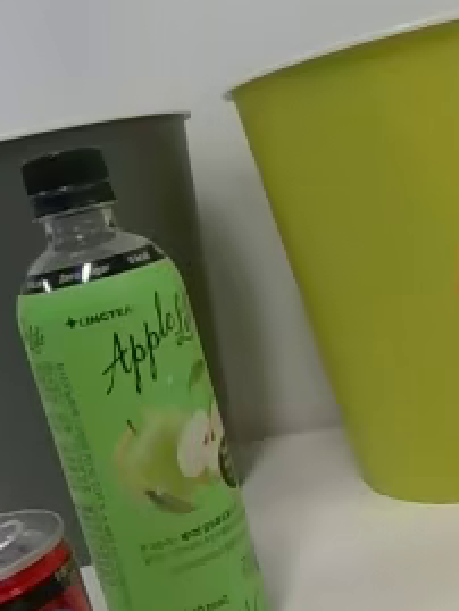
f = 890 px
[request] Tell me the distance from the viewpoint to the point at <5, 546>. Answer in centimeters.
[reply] About 24.3 centimeters from the camera.
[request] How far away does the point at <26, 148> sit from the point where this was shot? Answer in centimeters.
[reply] Roughly 43.7 centimeters.
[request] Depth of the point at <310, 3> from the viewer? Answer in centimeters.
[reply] Estimated at 56.2 centimeters.
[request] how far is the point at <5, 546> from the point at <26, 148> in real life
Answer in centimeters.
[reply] ~24.1 centimeters
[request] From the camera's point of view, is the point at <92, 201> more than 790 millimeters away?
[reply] no
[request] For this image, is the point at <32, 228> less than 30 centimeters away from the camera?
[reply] no
